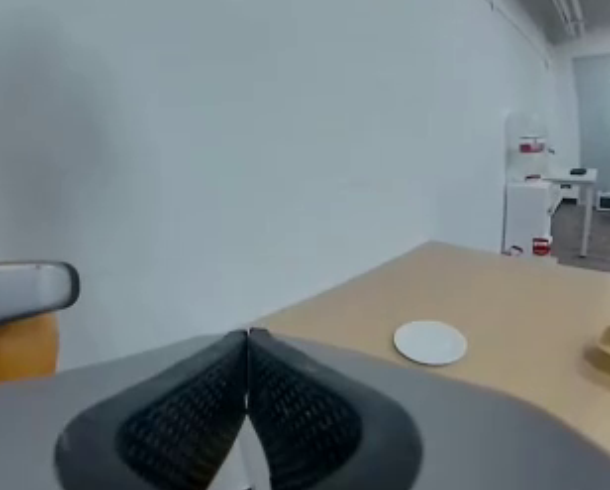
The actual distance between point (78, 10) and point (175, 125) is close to 31 centimeters.
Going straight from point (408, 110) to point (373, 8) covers 38 centimeters.
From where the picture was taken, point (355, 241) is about 94 centimeters away.
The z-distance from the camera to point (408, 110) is 101 centimeters.
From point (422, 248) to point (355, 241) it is 37 centimeters.
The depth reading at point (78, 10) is 34 centimeters.
